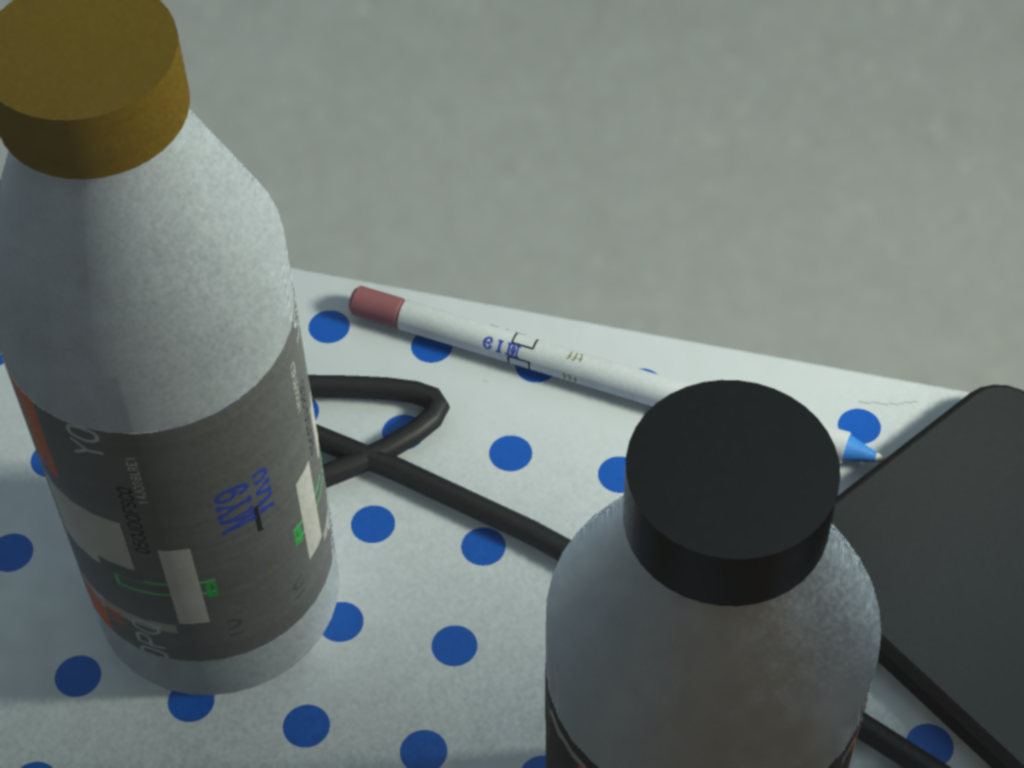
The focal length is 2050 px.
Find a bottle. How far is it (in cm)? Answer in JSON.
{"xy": [713, 598], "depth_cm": 28.8}
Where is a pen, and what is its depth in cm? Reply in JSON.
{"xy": [544, 356], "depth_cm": 46.5}
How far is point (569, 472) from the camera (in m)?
0.455
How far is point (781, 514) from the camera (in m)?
0.283
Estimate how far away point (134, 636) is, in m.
0.410
